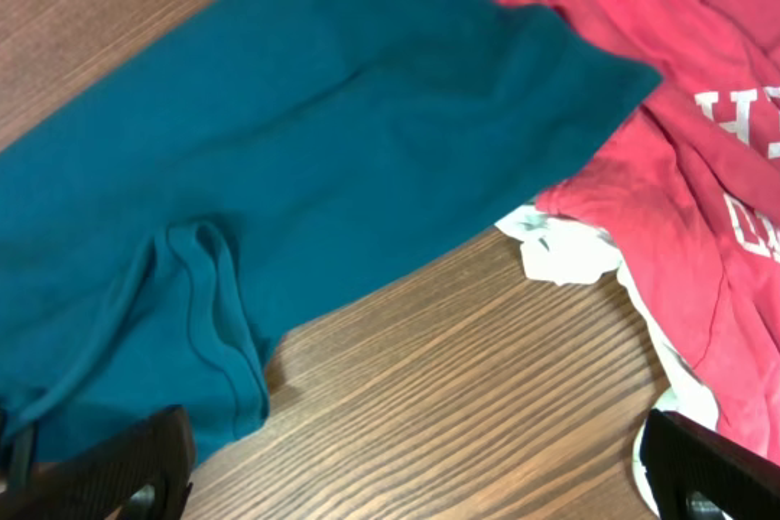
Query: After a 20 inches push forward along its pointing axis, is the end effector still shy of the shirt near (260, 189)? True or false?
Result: false
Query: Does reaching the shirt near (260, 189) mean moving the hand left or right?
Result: left
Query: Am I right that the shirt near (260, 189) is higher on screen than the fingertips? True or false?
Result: true
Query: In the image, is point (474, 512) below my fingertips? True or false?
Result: true
